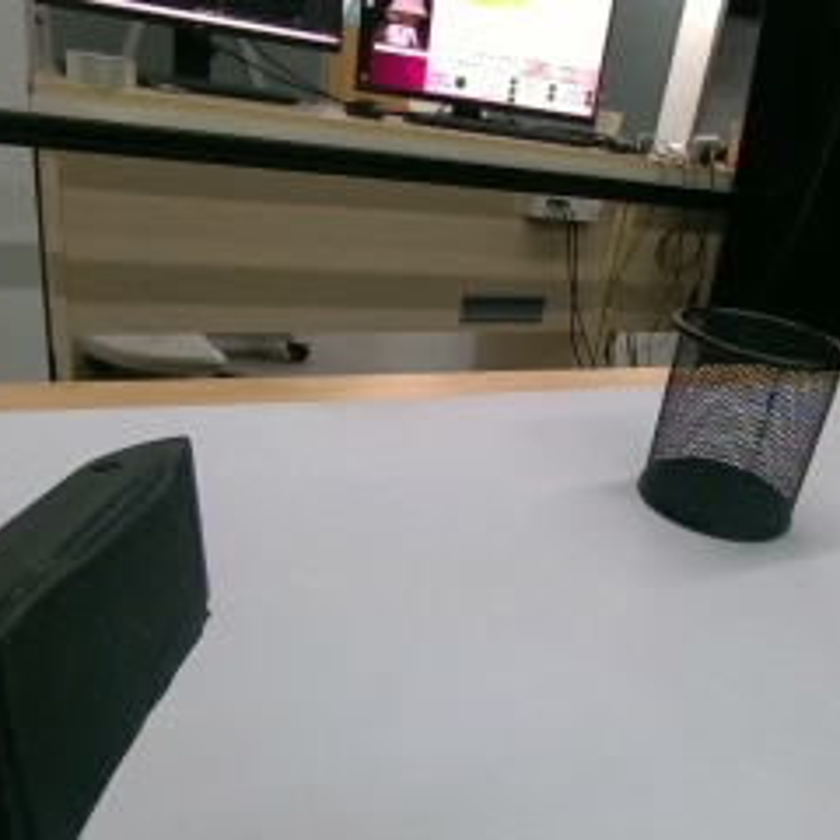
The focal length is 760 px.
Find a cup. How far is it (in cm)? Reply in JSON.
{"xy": [757, 365], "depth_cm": 34.7}
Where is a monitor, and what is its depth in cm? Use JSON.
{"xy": [491, 57], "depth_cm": 178.4}
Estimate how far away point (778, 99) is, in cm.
146.5
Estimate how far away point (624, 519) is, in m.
0.39
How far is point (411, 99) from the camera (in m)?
1.77
